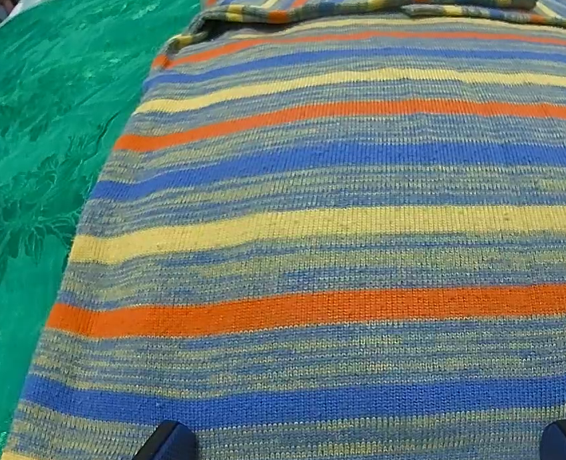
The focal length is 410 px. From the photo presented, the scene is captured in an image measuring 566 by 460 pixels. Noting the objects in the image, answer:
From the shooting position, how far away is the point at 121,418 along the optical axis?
105 millimetres

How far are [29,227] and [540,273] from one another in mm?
213

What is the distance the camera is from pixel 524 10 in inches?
8.11

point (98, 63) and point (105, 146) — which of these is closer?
point (105, 146)

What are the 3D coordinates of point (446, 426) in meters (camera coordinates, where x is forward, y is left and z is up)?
(0.083, -0.037, -0.045)

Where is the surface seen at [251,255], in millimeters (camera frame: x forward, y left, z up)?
(126, 10, -8)

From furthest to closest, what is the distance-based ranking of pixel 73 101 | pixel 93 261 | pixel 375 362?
1. pixel 73 101
2. pixel 93 261
3. pixel 375 362

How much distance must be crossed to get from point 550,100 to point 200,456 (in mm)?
184

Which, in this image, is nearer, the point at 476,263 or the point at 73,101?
the point at 476,263

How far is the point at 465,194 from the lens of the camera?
123 millimetres

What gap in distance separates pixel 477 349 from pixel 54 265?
15.9 cm

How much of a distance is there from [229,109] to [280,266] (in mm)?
90

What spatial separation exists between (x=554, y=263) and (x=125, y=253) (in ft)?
0.461

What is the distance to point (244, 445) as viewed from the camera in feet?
0.304

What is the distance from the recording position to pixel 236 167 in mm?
152

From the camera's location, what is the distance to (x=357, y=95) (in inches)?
6.52

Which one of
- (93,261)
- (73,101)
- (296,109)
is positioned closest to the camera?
(93,261)

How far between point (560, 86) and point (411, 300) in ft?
0.435

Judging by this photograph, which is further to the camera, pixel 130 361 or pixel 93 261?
pixel 93 261

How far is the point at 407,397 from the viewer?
0.088m

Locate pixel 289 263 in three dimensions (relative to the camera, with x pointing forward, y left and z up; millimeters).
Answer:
(121, -2, -10)

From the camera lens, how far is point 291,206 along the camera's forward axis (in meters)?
0.134

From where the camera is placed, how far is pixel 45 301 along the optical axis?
0.143 metres
